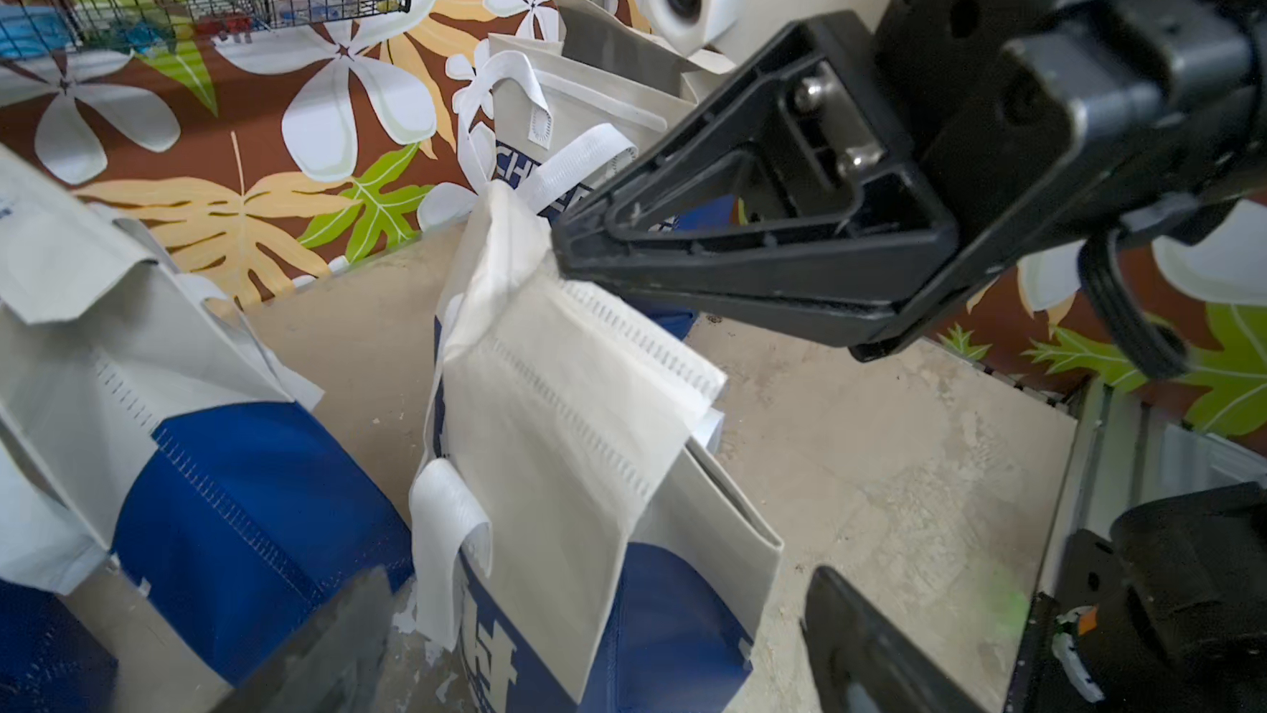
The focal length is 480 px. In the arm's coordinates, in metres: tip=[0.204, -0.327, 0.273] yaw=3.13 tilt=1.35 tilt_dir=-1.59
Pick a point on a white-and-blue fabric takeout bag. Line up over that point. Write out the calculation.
White-and-blue fabric takeout bag: at (574, 469)
Where the gripper would land: (598, 629)
Error right in the image ≈ -0.006 m
Error up in the image ≈ 0.021 m
Image right, in the arm's axes = (cos(yaw), sin(yaw)) = (cos(3.13), sin(3.13)) = (-1.000, 0.012)
Image up, in the arm's axes = (-sin(yaw), cos(yaw)) = (-0.012, -1.000)
Move = error right × image right + error up × image up = -0.006 × (-1.000, 0.012) + 0.021 × (-0.012, -1.000) = (0.006, -0.021) m
New position = tip + move = (0.204, -0.327) + (0.006, -0.021) = (0.210, -0.348) m
Distance to move = √(0.006² + (-0.021)²) = 0.022 m
Lined up to begin with (within 0.02 m)? 0.022 ≥ 0.02, so no
